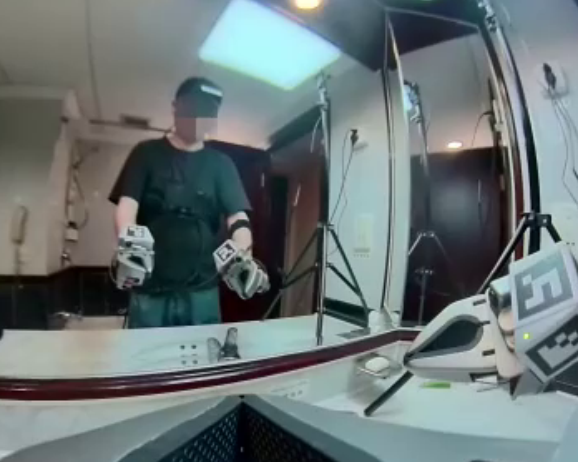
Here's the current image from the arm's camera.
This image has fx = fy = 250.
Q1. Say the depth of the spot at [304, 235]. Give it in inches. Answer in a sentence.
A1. The depth is 85.2 inches.

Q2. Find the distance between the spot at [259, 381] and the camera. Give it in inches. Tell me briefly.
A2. Roughly 15.0 inches.

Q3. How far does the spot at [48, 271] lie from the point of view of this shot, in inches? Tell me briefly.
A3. About 46.6 inches from the camera.

